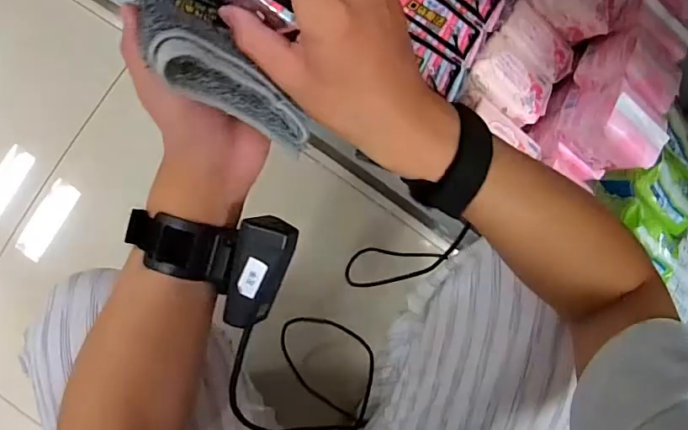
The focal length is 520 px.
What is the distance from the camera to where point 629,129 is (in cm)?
47.5

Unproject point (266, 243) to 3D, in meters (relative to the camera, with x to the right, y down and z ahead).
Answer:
(-0.046, 0.017, 0.305)

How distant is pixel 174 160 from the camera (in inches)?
11.76

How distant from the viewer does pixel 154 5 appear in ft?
0.963

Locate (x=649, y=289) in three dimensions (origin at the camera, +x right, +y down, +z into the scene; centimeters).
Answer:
(22.3, 5.5, 32.4)

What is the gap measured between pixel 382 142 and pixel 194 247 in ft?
0.420

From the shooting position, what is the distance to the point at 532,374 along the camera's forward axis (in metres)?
0.415

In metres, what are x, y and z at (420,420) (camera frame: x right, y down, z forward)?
(0.079, 0.195, 0.463)

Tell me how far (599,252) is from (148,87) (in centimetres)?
30.6

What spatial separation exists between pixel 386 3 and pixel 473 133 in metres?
0.091

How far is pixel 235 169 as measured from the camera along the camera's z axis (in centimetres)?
31.5

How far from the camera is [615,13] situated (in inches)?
20.39

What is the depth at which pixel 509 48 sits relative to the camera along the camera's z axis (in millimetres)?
577

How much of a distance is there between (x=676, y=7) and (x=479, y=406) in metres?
0.513

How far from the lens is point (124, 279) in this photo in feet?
0.993

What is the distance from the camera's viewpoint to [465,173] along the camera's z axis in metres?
0.294
